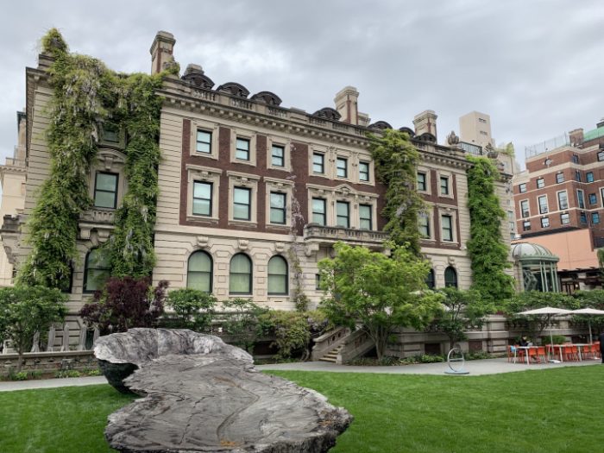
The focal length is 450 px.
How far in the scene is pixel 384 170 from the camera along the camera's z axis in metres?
31.8

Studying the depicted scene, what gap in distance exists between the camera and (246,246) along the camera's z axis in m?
25.5

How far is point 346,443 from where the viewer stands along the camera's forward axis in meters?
7.06

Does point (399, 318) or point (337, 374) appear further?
point (399, 318)

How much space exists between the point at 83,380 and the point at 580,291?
2960cm

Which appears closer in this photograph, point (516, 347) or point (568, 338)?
point (516, 347)

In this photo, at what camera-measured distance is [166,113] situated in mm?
24859

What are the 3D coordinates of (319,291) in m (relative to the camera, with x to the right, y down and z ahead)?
(1.06, 3.89, 26.89)

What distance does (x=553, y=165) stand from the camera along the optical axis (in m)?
71.6

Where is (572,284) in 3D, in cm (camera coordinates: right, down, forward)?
(2924, 625, 4834)

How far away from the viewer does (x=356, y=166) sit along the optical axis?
31031 millimetres

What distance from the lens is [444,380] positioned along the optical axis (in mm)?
13922

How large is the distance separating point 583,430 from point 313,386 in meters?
6.66

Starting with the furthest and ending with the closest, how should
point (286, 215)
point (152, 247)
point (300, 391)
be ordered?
point (286, 215) > point (152, 247) > point (300, 391)

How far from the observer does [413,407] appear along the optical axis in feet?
32.2

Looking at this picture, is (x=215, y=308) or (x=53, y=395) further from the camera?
(x=215, y=308)

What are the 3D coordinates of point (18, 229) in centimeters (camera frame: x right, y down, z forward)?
(-1490, 18, 2352)

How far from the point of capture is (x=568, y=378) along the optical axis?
564 inches

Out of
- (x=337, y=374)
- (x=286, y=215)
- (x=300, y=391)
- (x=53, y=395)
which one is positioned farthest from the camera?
(x=286, y=215)

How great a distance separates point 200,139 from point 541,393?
825 inches

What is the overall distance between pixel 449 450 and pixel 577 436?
256 centimetres

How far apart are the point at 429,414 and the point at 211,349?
15.6ft

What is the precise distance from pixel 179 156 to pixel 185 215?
10.9 feet
